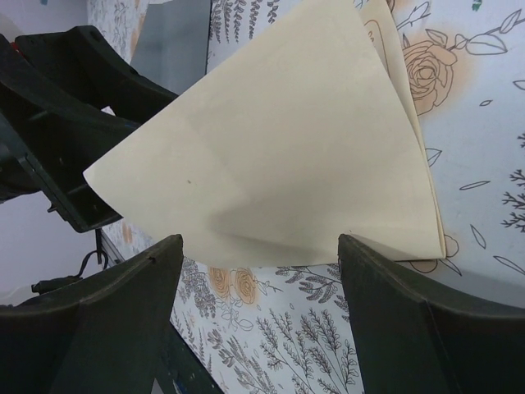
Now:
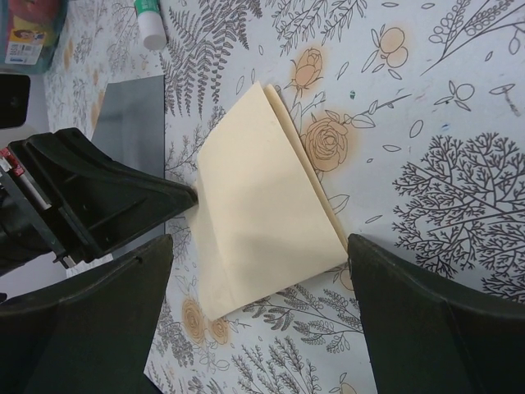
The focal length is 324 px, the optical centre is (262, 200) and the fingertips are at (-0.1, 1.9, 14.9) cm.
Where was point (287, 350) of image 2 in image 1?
[322, 325]
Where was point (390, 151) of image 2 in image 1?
[524, 89]
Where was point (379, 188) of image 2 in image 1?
[493, 143]
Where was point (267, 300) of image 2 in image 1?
[307, 266]
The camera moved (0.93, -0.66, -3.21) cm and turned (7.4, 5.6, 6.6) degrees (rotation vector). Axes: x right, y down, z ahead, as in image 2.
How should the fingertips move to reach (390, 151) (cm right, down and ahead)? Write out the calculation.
In image 1: (524, 89)
Lens distortion: small
Corrected for the turn = (524, 89) rotated by (-7.4, -5.6, -6.6) degrees = (456, 115)
Shift in x = 456 - 390 = 66 px
Pixels from centre = 456 - 262 = 194 px
Depth = (focal length × move right - pixels from centre × move ahead) / shift = (324 × 0.93 - 194 × (-3.21)) / 66 = (301.32 - (-622.74)) / 66 = 924.06 / 66 = 14.0 cm
Right of the camera = (x - centre x) × depth / focal length = (390 - 262) × 14.0 / 324 = 5.5 cm
Down from the camera = (y - centre y) × depth / focal length = (151 - 200) × 14.0 / 324 = -2.1 cm
Offset = (right, down, depth) - fingertips = (5.5, -2.1, 14.0) - (-0.1, 1.9, 14.9) = (5.6, -4.0, -0.9) cm
Between the fingers? no
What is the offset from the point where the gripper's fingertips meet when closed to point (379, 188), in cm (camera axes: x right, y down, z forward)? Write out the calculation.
In image 1: (493, 143)
Lens distortion: small
Corrected for the turn = (493, 143) rotated by (-7.4, -5.6, -6.6) degrees = (440, 165)
Shift in x = 440 - 379 = 61 px
Pixels from centre = 440 - 262 = 178 px
Depth = (focal length × move right - pixels from centre × move ahead) / shift = (324 × 0.93 - 178 × (-3.21)) / 61 = (301.32 - (-571.38)) / 61 = 872.7 / 61 = 14.3 cm
Right of the camera = (x - centre x) × depth / focal length = (379 - 262) × 14.3 / 324 = 5.2 cm
Down from the camera = (y - centre y) × depth / focal length = (188 - 200) × 14.3 / 324 = -0.5 cm
Offset = (right, down, depth) - fingertips = (5.2, -0.5, 14.3) - (-0.1, 1.9, 14.9) = (5.3, -2.4, -0.6) cm
Between the fingers? no
